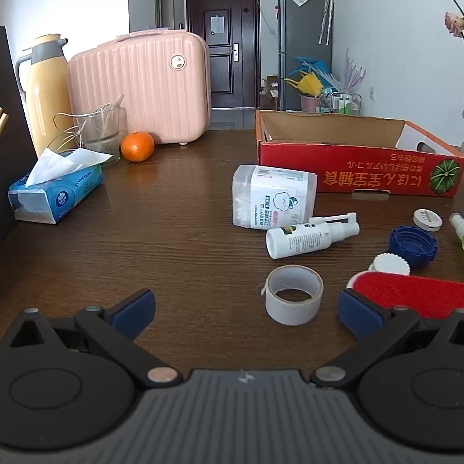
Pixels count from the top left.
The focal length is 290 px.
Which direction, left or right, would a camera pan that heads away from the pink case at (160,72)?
right
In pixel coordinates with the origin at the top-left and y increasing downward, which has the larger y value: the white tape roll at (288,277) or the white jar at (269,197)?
the white tape roll
